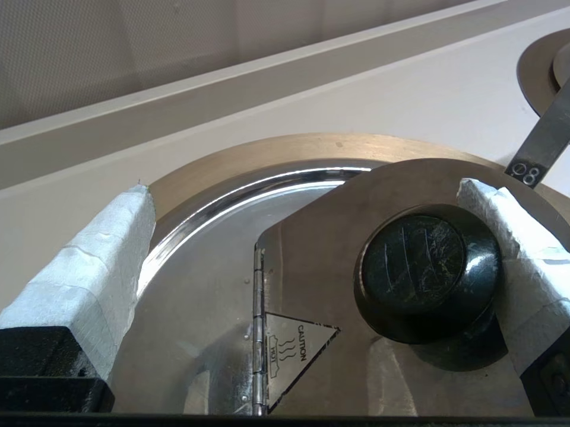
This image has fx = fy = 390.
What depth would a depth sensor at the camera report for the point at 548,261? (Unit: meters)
0.104
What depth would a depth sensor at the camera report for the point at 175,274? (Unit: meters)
0.183
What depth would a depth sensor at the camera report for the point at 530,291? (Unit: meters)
0.102
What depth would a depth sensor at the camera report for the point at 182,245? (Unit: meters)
0.192
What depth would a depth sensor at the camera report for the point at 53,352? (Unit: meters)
0.076
